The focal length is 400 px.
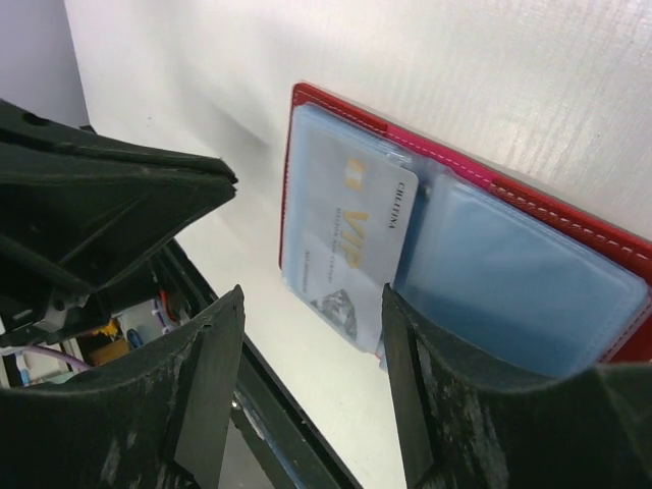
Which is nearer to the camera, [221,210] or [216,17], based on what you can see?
[216,17]

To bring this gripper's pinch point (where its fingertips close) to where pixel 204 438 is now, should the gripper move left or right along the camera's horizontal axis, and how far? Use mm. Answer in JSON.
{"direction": "left", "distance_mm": 25}

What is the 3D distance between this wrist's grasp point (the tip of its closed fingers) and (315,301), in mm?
46

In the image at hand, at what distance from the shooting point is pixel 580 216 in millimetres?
99

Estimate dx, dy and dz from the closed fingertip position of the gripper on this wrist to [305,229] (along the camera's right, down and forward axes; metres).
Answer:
(-0.005, -0.027, 0.034)

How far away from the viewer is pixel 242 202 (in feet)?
0.825

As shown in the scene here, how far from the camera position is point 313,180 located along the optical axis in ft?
0.550

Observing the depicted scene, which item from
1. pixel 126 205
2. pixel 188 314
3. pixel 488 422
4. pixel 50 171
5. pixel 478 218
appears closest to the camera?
pixel 488 422

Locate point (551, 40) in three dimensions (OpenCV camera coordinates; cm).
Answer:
(5.4, -5.0, 9.5)

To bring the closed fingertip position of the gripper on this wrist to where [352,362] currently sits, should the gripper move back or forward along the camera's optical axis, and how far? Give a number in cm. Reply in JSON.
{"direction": "forward", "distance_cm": 5.9}

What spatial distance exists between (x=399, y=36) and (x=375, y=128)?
30 mm

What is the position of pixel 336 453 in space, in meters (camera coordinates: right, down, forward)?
(0.005, 0.138, 0.265)

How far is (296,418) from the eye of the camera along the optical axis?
0.298 m

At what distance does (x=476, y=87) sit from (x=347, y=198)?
0.060 metres

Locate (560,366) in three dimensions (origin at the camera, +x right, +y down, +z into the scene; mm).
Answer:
(62, 32, 106)

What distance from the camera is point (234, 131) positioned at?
0.232 meters

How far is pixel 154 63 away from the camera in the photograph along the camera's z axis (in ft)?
0.978

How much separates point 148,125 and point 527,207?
339 mm

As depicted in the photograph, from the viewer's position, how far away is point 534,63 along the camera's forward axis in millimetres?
100

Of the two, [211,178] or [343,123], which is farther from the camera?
[211,178]

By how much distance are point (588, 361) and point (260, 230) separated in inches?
7.23

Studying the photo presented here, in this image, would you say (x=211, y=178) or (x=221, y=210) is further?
(x=221, y=210)

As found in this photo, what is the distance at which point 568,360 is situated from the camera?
0.342 ft

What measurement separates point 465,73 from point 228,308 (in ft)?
0.327

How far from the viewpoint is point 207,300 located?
37.2 cm

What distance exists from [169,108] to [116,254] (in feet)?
0.514

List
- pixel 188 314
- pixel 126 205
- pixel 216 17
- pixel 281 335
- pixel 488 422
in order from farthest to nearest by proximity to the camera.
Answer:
pixel 188 314 → pixel 281 335 → pixel 216 17 → pixel 126 205 → pixel 488 422
